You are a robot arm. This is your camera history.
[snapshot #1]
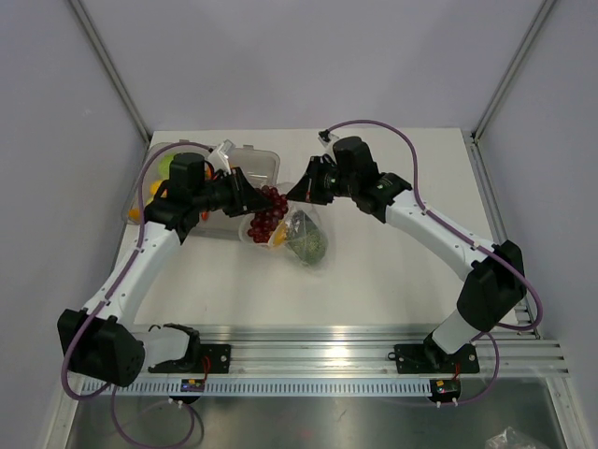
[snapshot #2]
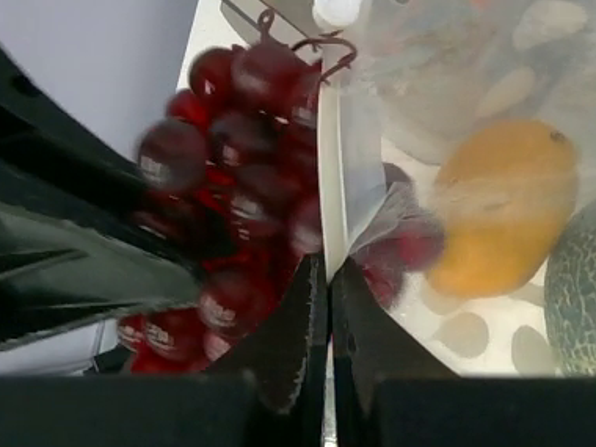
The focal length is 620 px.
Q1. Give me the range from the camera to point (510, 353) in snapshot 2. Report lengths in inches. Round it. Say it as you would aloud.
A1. ten inches

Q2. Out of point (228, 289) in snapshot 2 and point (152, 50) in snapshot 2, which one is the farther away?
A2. point (152, 50) in snapshot 2

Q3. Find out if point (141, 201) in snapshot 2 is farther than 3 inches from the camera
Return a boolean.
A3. true

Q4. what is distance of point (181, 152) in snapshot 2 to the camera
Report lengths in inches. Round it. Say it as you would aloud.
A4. seven inches

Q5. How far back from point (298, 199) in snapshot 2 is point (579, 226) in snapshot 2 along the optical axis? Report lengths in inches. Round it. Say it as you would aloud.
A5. three inches

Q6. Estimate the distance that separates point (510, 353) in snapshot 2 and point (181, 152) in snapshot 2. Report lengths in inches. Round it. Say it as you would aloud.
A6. seven inches

